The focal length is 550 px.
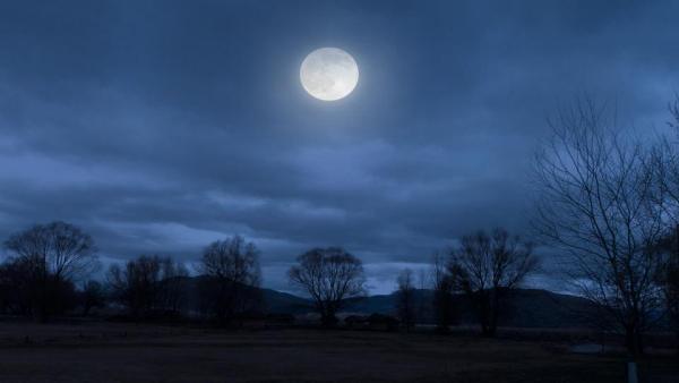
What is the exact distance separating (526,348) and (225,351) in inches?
1298

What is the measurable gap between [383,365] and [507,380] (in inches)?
427

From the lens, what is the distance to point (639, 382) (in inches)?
558

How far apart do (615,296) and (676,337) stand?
85.3 inches

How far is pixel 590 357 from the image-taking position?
138 feet

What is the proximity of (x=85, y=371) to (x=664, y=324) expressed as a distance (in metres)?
25.2

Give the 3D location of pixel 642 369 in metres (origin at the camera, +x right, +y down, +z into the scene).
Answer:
(11.89, 7.00, 21.64)

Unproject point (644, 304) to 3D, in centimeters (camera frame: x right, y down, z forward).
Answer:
(490, 181, 885)

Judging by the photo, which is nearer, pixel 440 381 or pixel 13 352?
pixel 440 381

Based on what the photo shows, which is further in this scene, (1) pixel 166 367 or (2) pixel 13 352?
(2) pixel 13 352

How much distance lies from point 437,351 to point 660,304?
134 ft

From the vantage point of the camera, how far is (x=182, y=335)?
2416 inches

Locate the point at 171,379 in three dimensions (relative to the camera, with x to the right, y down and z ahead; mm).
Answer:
(-7329, 8168, 24031)

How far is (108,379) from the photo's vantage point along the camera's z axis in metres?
23.6

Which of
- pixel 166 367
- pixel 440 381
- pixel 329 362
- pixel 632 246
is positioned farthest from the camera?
pixel 329 362

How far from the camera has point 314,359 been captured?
118 ft

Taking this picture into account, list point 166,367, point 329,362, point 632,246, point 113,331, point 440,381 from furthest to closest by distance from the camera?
point 113,331 > point 329,362 > point 166,367 > point 440,381 > point 632,246

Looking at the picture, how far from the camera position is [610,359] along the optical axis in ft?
128

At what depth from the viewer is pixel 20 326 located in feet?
238

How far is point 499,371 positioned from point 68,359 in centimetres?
2407

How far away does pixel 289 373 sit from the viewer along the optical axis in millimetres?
27109

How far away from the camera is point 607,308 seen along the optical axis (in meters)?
9.14
